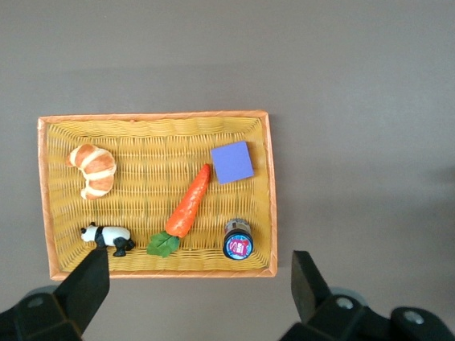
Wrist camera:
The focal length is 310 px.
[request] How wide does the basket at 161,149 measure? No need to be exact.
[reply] Around 28 cm across.
